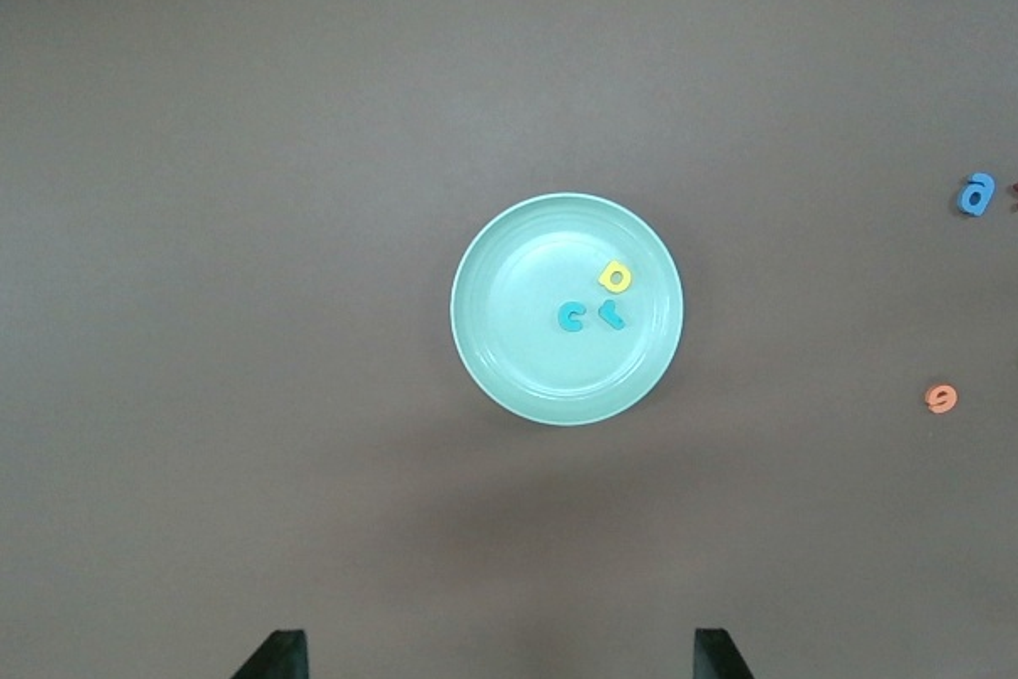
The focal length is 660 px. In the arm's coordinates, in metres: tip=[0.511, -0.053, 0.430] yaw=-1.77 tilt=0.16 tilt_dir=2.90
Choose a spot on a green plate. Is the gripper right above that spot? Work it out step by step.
Green plate: pixel (523, 322)
Spot straight below the gripper: (535, 346)
Offset right in the picture ≈ -0.010 m
Offset up in the picture ≈ 0.021 m
Picture right, in the arm's axes = (cos(yaw), sin(yaw)) = (cos(-1.77), sin(-1.77)) = (-0.198, -0.980)
Picture up, in the arm's axes = (-sin(yaw), cos(yaw)) = (0.980, -0.198)
Move = offset right × picture right + offset up × picture up = -0.010 × (-0.198, -0.980) + 0.021 × (0.980, -0.198) = (0.023, 0.006) m
New position = tip + move = (0.511, -0.053) + (0.023, 0.006) = (0.534, -0.047) m
Distance to move = √(0.023² + 0.006²) = 0.024 m
Lined up (within 0.02 m)? 0.024 ≥ 0.02, so no
